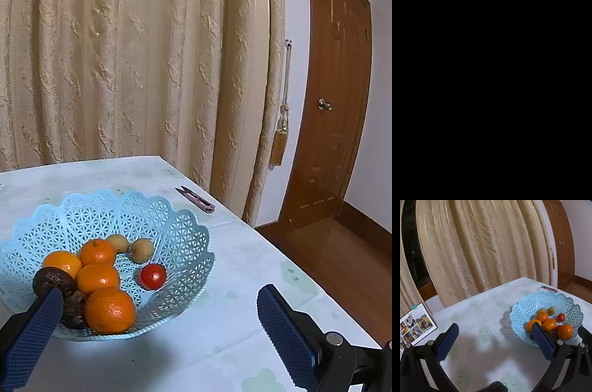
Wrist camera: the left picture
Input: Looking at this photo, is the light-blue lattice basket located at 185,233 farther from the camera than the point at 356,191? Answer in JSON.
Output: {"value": false}
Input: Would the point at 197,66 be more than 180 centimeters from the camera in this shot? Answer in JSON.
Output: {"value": false}
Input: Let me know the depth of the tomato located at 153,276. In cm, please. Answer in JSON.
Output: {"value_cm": 23.2}
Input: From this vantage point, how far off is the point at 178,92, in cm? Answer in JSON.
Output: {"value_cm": 75.6}
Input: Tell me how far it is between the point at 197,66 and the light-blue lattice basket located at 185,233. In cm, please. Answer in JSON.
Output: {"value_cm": 69.6}
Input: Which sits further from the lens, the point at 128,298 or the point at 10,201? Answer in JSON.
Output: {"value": "point at 10,201"}
